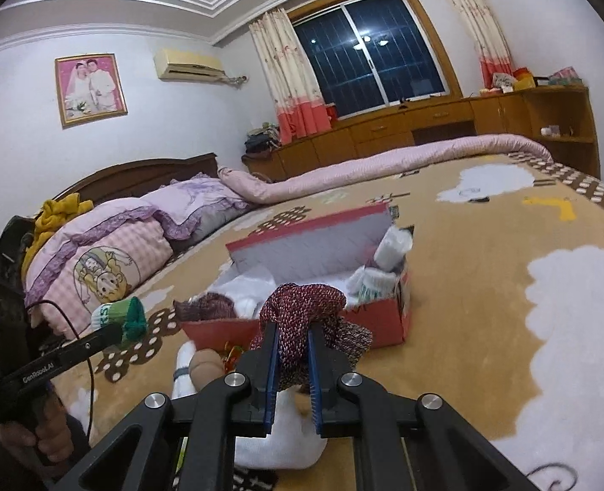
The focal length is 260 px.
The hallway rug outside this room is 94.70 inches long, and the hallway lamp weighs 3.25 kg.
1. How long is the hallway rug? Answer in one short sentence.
The hallway rug is 94.70 inches long.
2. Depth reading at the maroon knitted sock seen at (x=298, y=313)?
11.8 cm
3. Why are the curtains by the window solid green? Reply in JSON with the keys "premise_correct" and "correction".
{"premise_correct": false, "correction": "The curtains are not green; they are cream with a pattern at the top and pinkish red at the bottom."}
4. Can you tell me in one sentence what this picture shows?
A black two-jawed gripper holds a speckled knitted item over a bed where an open box and other soft items lie, with pillows, a window and a wedding portrait in the background.
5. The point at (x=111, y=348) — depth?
18.3 cm
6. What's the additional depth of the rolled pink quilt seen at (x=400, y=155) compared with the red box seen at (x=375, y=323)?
84.7 cm
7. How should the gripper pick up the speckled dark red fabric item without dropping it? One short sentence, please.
Pinch a thick fold of the fabric firmly between both jaws and lift it slowly, since it is soft and floppy.
